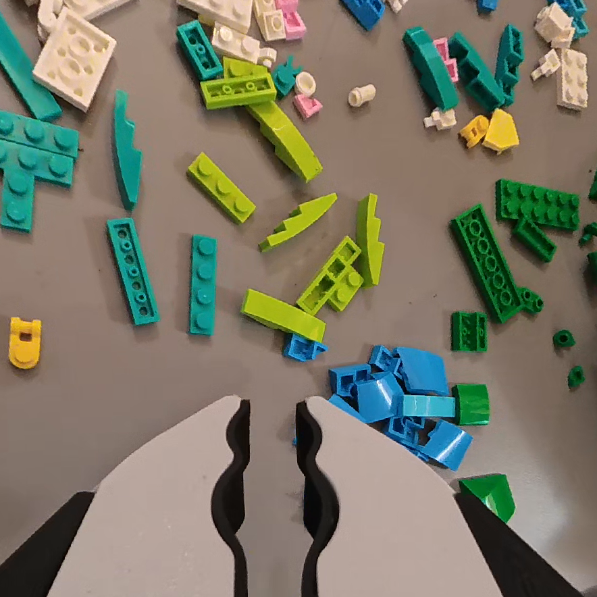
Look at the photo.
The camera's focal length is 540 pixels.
[INFO] the point at (75, 410) camera depth: 16 cm
[INFO] the point at (352, 215) distance to camera: 22 cm
[INFO] the point at (44, 341) vs the point at (214, 165) closest: The point at (44, 341)
[INFO] measured depth of the point at (523, 464): 24 cm
[INFO] the point at (357, 200) distance from viewpoint: 22 cm
